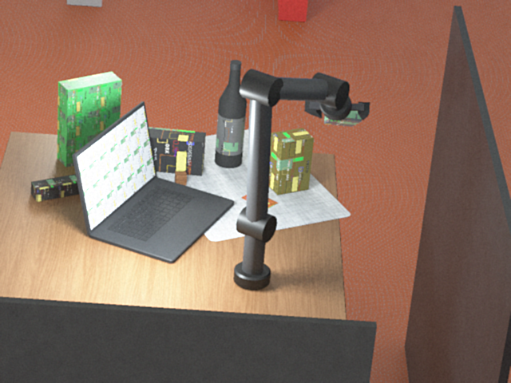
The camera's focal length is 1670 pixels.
please estimate depth for the box seen at (178, 150)
Use m.
I'd say 4.44 metres.
what's the gap in depth from the point at (267, 320) to the point at (144, 144)
Use m.
1.01 metres farther.
Could you estimate how far the block seen at (180, 177) is from the camera (m)?
Roughly 4.41 metres from the viewpoint.
How far away does the laptop seen at (140, 195) sit from the point where this was shot (m)?
Close to 4.34 metres.
Taking the point at (169, 159) as the closer one, how much farther is the point at (509, 153) (m)?
By about 1.67 metres.
